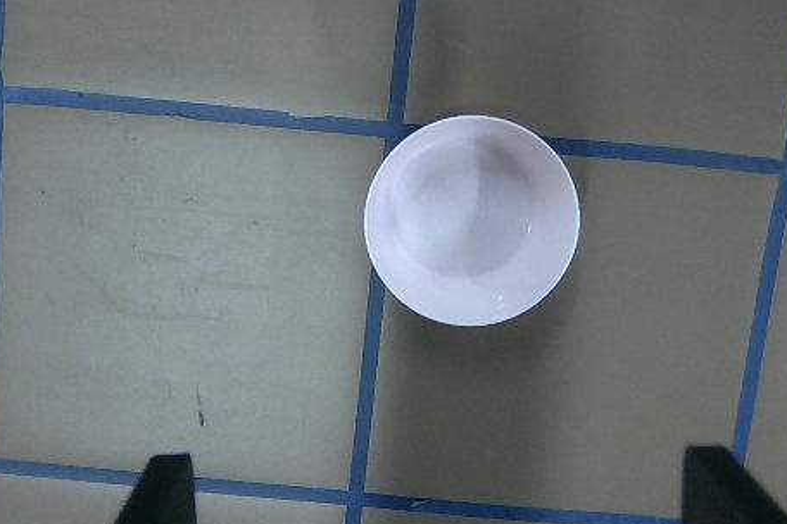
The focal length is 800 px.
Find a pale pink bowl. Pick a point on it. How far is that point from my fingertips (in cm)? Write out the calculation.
Where the fingertips would meet: at (432, 466), depth ≈ 16.0 cm
Pale pink bowl: at (470, 221), depth ≈ 48.8 cm
Forward = object depth - fingertip depth = 48.8 - 16.0 = 32.8 cm
Right of the fingertips ≈ 4.7 cm
Down from the fingertips ≈ -3.1 cm
Straight-line distance = sqrt(forward^2 + right^2 + down^2) = sqrt(32.8^2 + 4.7^2 + (-3.1)^2) = 33.3 cm
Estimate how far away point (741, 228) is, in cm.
49.0
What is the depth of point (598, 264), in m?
0.494
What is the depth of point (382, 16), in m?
0.474
